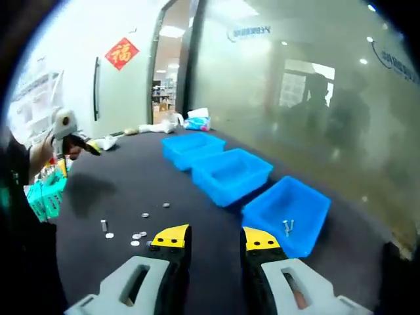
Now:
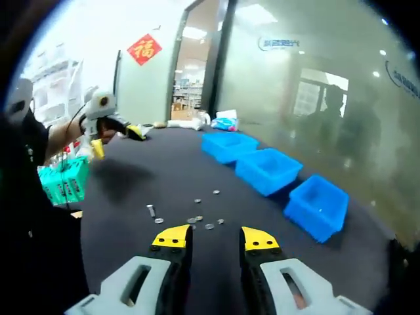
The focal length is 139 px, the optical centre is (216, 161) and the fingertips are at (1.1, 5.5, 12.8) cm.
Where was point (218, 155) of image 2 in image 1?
[177, 161]
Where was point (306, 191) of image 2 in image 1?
[274, 198]
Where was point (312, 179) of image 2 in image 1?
[283, 181]
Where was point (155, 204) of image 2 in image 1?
[109, 219]
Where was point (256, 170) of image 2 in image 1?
[208, 180]
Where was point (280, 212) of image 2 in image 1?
[237, 224]
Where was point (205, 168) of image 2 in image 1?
[163, 177]
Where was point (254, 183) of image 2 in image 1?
[210, 193]
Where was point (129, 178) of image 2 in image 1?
[93, 192]
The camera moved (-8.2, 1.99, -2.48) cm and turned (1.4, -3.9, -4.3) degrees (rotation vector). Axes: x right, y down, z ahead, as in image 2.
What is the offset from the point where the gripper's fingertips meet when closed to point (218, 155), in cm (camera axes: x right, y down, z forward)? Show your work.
Match in image 1: (177, 161)
Lens distortion: small
With the camera's turn undone = (177, 161) rotated by (-1.4, 3.9, 4.3) degrees = (187, 162)
Parallax in x = 187 - 218 = -31 px
Pixels from centre = 187 - 216 = -29 px
Depth = (focal length * move right - pixels from centre * move ahead) / parallax = (139 * (-8.2) - (-29) * (-2.48)) / (-31) = (-1139.8 - 71.92) / (-31) = -1211.72 / (-31) = 39.1 cm
Right of the camera ≈ 0.7 cm
Down from the camera ≈ -1.8 cm
From the fingertips = (right, down, depth) - fingertips = (0.7, -1.8, 39.1) - (1.1, 5.5, 12.8) = (-0.4, -7.3, 26.3) cm
If I closed now, would that point be between the fingertips? no
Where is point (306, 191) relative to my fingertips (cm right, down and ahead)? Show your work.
Match in image 1: (274, 198)
Lens distortion: too large to triangulate
Depth ≈ 27.3 cm
Right of the camera ≈ 21.2 cm
Down from the camera ≈ 7.2 cm
From the fingertips = (right, down, depth) - fingertips = (21.2, 7.2, 27.3) - (1.1, 5.5, 12.8) = (20.1, 1.7, 14.5) cm
If I closed now, would that point be between the fingertips? no
